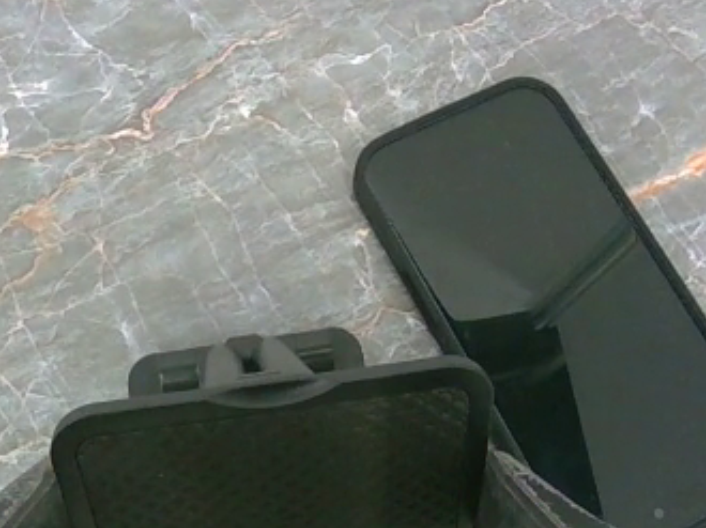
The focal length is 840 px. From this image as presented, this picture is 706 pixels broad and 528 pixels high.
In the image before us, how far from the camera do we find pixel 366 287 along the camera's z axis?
26.9 centimetres

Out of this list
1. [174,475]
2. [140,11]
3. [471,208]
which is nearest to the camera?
[174,475]

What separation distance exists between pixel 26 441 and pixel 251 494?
138 mm

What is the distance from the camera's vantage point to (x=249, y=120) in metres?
0.286

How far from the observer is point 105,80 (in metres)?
0.288

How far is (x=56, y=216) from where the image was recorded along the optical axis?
26.9cm

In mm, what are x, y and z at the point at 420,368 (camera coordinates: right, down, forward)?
(10, 16, 128)

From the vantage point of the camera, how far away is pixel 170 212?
272 millimetres

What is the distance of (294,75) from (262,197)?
47mm

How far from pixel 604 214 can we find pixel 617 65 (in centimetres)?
6.5

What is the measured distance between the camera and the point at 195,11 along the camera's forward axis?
30.0cm

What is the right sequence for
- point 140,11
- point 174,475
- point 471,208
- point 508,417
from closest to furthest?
1. point 174,475
2. point 508,417
3. point 471,208
4. point 140,11

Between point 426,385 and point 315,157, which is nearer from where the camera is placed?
point 426,385

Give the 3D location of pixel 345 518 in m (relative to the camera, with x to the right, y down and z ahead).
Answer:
(-0.001, 0.043, 0.139)

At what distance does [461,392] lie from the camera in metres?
0.130

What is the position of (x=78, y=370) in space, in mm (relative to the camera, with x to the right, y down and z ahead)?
(-85, 33, 252)

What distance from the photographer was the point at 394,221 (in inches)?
10.43

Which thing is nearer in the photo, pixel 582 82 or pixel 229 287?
pixel 229 287

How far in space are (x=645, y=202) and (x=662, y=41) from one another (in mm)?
63

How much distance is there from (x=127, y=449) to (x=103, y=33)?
20.8 centimetres

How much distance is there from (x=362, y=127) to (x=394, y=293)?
0.196 ft

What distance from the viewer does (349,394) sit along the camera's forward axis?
0.126 meters

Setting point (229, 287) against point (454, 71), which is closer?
point (229, 287)
